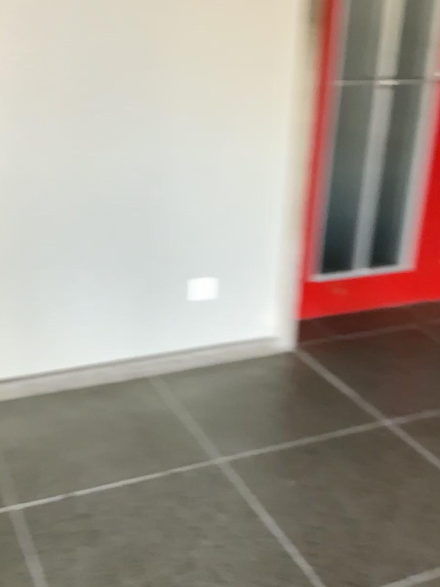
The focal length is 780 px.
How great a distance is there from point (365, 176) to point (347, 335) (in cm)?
72

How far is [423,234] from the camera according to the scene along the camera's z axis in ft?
12.4

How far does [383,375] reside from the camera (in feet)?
10.5

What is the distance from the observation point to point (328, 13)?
2.92 m

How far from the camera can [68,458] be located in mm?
2508

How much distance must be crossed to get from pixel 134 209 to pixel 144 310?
1.35ft

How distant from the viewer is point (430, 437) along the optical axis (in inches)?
108

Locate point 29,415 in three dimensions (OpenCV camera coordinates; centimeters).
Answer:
(-68, 43, 275)

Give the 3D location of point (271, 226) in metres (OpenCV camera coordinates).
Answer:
(0.20, -0.26, 3.11)

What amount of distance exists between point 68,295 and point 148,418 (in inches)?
21.3

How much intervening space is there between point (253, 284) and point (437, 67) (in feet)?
4.28

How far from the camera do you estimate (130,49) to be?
2.63m

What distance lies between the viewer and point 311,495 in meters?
2.40

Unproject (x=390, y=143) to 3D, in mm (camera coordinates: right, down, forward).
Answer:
(772, -676, 3562)

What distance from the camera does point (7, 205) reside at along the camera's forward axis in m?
2.64

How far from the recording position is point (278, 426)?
278 centimetres

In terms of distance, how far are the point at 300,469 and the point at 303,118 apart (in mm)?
1318
